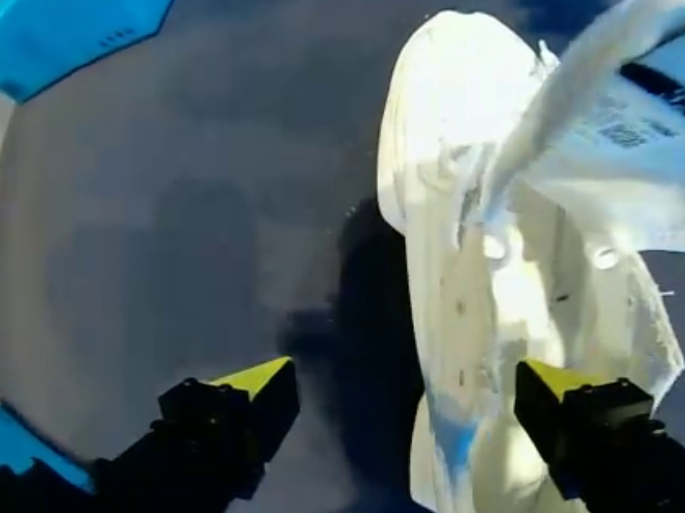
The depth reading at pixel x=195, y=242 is 21 cm.
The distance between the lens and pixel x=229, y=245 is 20 cm.
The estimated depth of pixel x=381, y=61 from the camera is 20 cm.
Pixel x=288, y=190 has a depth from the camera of 20 cm.
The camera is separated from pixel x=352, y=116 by 20 cm.
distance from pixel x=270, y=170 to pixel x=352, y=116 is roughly 6 cm
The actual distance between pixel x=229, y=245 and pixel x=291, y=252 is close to 4 cm.
